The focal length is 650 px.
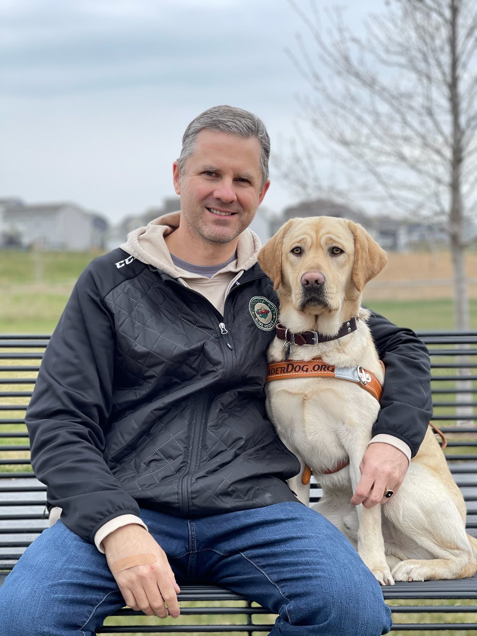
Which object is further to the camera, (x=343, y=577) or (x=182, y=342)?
(x=182, y=342)

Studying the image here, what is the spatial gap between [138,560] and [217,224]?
1.24m

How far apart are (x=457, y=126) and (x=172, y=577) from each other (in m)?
5.25

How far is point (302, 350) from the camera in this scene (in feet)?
8.48

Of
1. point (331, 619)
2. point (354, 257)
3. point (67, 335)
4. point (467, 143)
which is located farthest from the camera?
point (467, 143)

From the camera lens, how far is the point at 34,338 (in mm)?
3156

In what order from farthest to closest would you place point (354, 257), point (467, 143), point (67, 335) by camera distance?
1. point (467, 143)
2. point (354, 257)
3. point (67, 335)

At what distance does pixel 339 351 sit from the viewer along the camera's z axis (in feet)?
8.38

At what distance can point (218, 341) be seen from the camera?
2.33 m

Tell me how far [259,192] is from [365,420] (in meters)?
0.99

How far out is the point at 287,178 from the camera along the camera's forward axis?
21.8 ft

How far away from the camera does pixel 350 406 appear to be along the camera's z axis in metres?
2.44

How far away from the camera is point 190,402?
90.3 inches

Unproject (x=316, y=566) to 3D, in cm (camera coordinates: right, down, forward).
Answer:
(23, 74, 194)

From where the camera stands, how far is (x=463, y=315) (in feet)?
21.3

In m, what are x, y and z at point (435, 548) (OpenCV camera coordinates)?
(0.72, 0.85, 2.40)

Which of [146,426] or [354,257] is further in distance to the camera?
[354,257]

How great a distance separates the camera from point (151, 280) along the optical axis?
94.1 inches

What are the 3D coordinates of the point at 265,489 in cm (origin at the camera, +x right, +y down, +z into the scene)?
(9, 59, 224)

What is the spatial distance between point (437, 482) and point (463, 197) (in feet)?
14.4

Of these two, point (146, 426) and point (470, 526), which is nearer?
point (146, 426)

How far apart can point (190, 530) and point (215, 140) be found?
1.41 metres

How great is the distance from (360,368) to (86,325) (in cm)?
104
